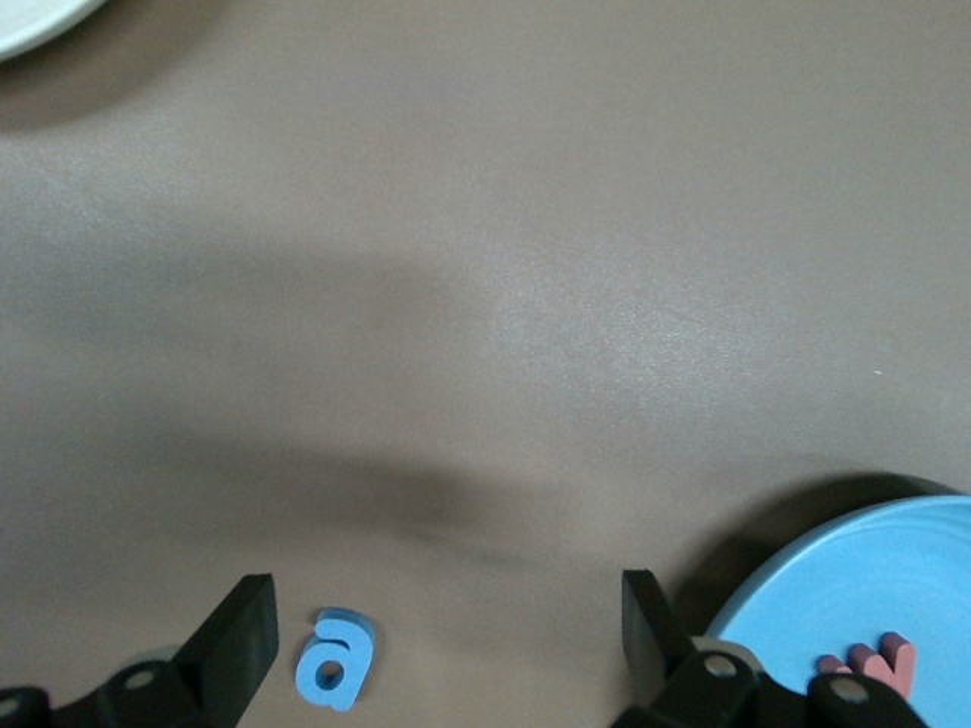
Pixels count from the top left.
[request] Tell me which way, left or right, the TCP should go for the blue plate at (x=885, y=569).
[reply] That's right.
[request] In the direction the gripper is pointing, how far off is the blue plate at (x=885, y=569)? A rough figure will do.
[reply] Roughly 58 millimetres ahead of the tips.
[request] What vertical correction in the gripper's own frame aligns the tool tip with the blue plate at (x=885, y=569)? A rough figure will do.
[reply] It's 26 millimetres down.
